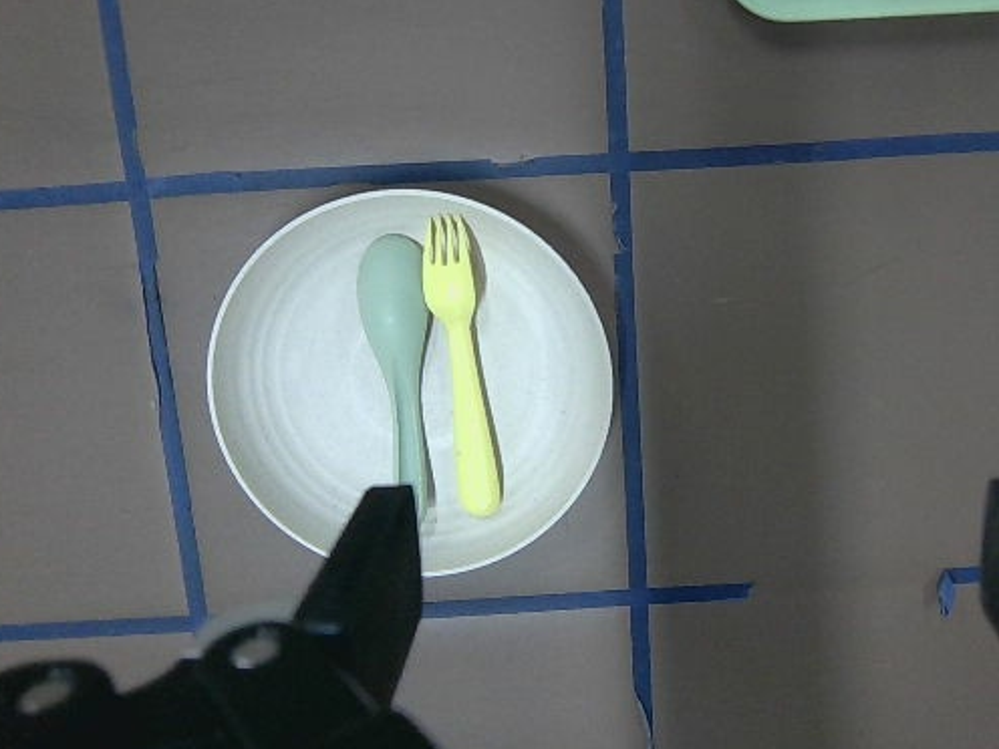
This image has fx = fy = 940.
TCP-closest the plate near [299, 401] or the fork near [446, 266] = The fork
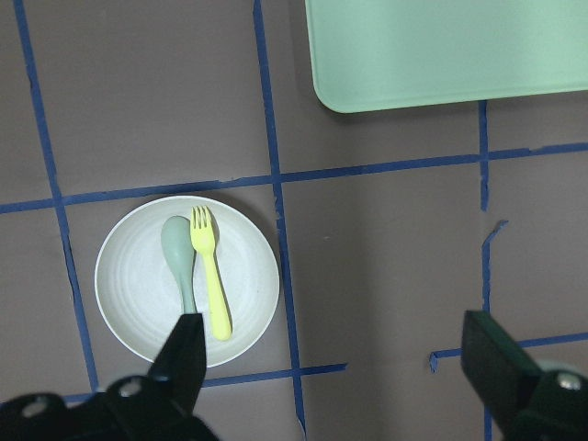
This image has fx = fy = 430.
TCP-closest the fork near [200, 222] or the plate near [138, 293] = The fork
